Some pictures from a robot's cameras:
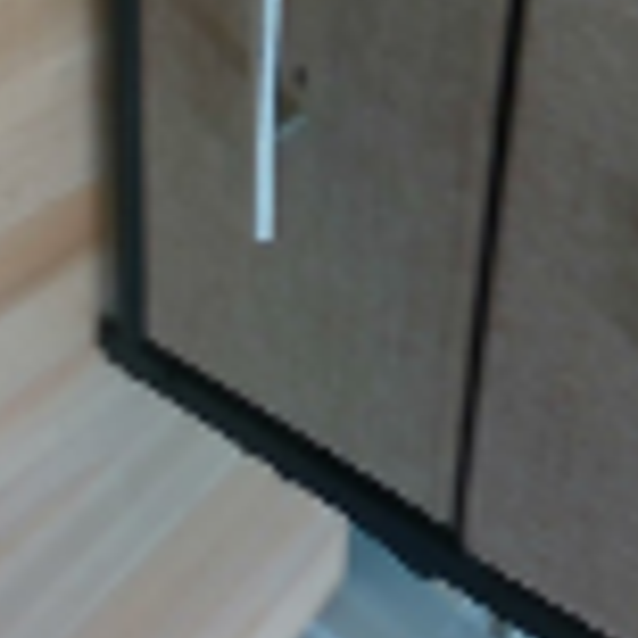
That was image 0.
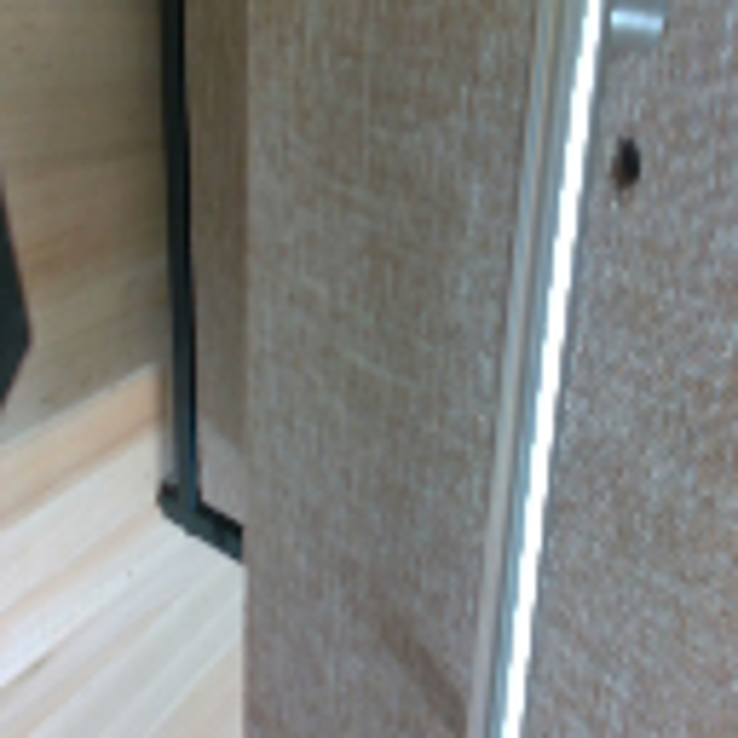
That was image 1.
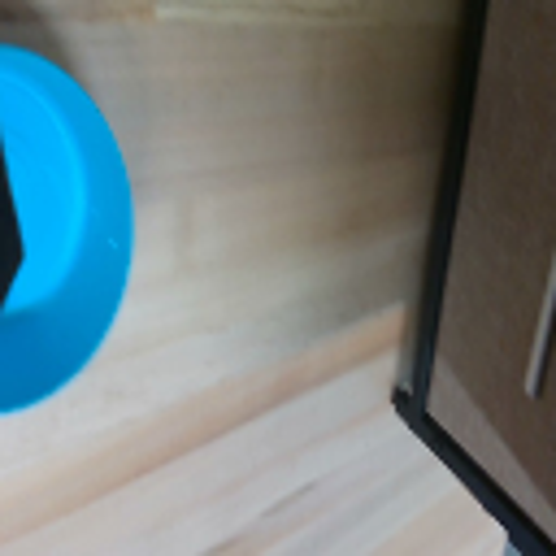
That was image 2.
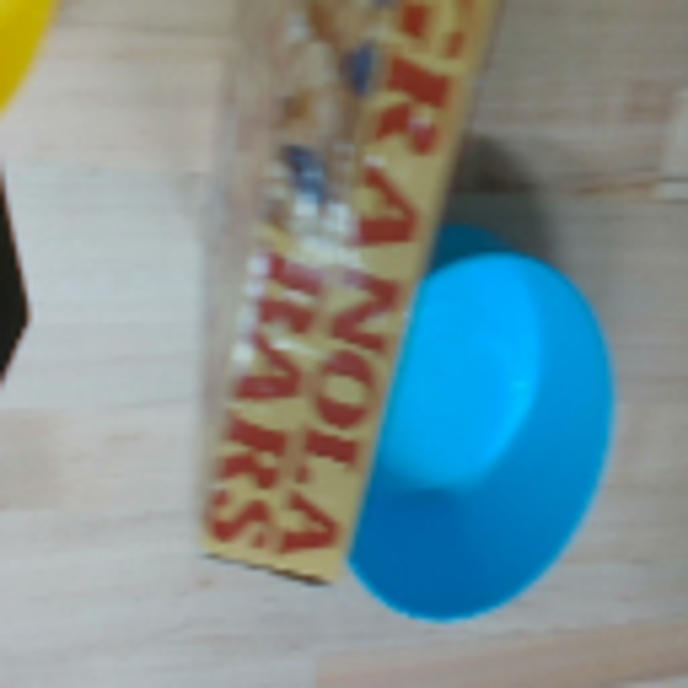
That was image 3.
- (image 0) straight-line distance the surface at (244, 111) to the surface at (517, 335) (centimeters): 15.6
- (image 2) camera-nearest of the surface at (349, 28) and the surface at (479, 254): surface at (349, 28)
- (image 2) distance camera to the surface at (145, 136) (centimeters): 31.0
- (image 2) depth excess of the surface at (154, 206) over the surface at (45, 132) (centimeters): 4.8
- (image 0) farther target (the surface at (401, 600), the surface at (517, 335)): surface at (401, 600)
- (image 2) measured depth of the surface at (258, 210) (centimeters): 37.4
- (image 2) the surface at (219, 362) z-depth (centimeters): 39.0
